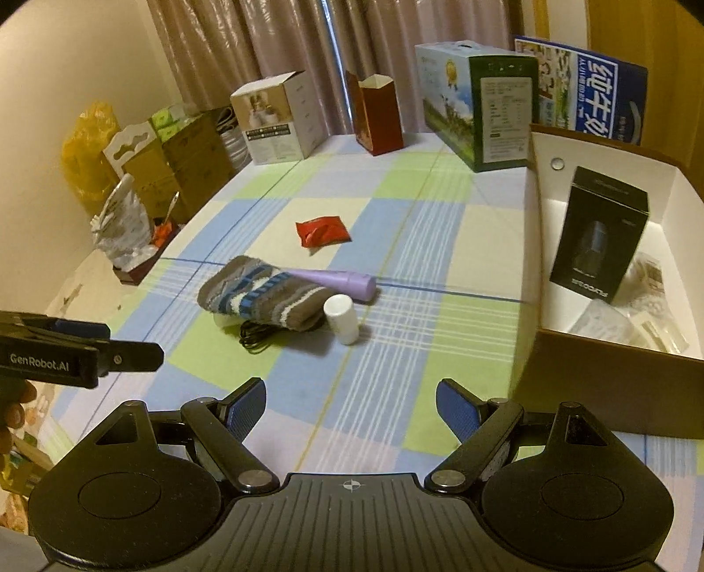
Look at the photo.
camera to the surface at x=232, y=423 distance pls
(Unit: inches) That's 4 in.
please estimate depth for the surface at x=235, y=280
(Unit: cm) Close to 34 cm.
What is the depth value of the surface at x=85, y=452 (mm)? Somewhere near 51 mm.
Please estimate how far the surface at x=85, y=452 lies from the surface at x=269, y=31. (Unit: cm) Roughly 169 cm in a straight line.
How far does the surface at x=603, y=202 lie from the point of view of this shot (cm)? Approximately 21 cm.
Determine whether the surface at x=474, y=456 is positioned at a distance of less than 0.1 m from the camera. Yep
